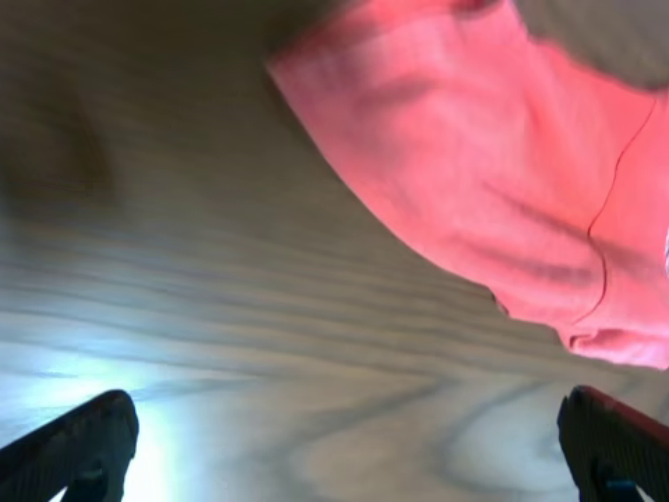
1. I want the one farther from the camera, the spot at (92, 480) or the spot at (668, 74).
spot at (668, 74)
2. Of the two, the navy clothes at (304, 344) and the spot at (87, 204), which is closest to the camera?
not in the image
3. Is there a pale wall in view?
no
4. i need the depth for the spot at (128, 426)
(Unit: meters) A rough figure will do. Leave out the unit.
0.09
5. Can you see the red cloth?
yes
